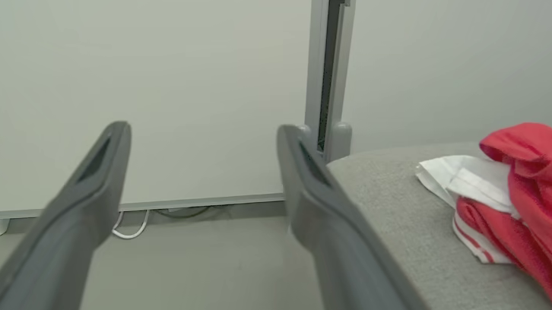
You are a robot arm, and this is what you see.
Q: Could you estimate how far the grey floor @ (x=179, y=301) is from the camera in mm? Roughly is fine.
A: approximately 679 mm
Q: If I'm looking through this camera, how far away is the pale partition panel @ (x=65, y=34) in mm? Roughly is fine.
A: approximately 568 mm
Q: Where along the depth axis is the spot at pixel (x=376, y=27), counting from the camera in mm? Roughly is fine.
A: approximately 677 mm
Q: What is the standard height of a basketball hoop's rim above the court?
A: 10 feet (3.05 metres)
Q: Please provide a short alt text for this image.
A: Gripper near red and white fabric
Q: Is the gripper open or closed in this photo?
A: The gripper is open.
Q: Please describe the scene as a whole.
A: Two grey gripper fingers extend into view above a grey floor, in front of pale panels joined by a grey vertical post. To the right, red and white fabric rests on a grey, textured surface. A white cable and a dark cable are visible near the bottom of the panel on the left.
